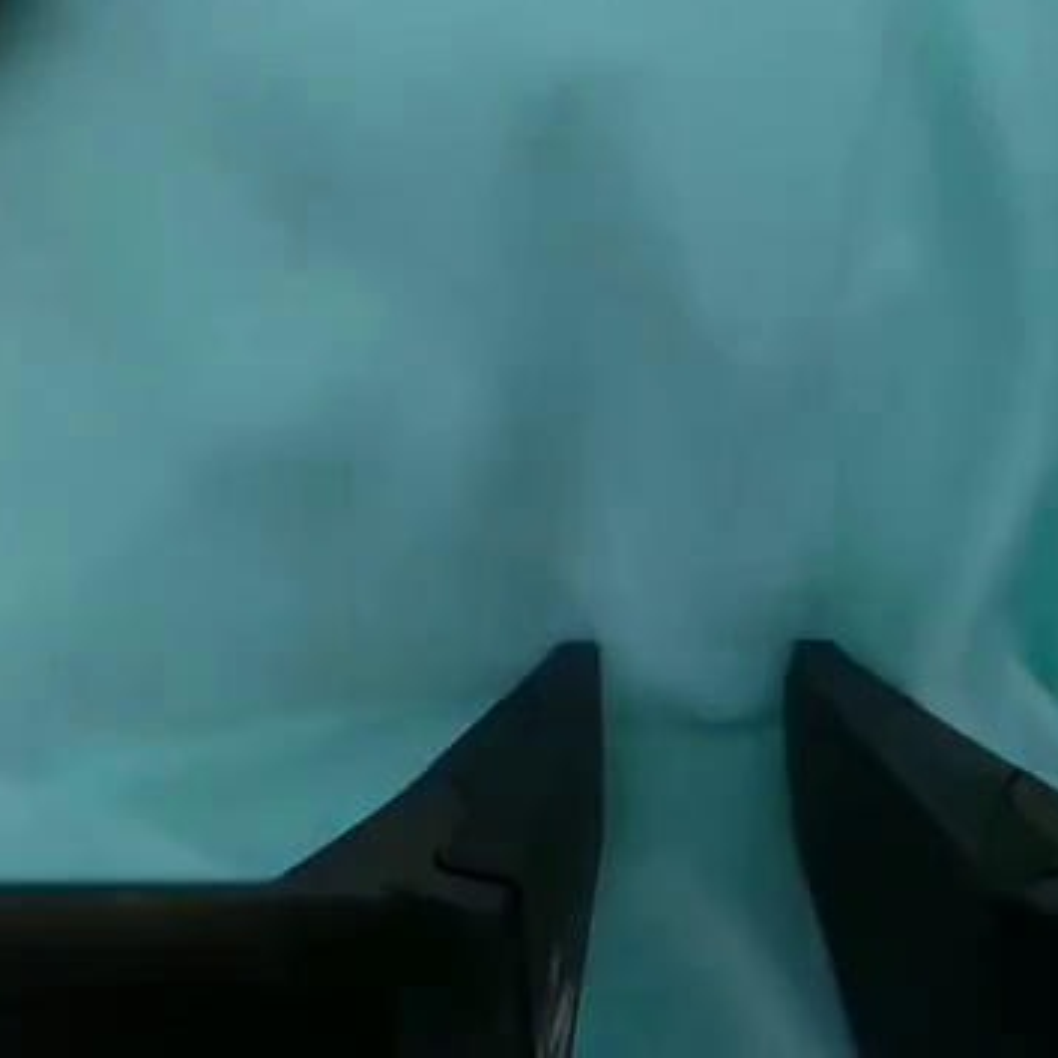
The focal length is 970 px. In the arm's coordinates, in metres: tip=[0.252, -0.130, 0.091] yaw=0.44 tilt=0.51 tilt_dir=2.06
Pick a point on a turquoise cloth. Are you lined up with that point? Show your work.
Turquoise cloth: at (285, 345)
Spot straight below the gripper: (696, 688)
Gap right in the picture: about -0.043 m
Gap up in the picture: about 0.036 m
Picture right, in the arm's axes = (cos(yaw), sin(yaw)) = (cos(0.44), sin(0.44)) = (0.905, 0.426)
Picture up, in the arm's axes = (-sin(yaw), cos(yaw)) = (-0.426, 0.905)
Move = gap right * picture right + gap up * picture up = -0.043 * (0.905, 0.426) + 0.036 * (-0.426, 0.905) = (-0.054, 0.014) m
Target = tip + move = (0.252, -0.130) + (-0.054, 0.014) = (0.198, -0.116) m
Distance to move = sqrt((-0.054)^2 + 0.014^2) = 0.056 m
Lined up (within 0.02 m)? 0.056 >= 0.02, so no
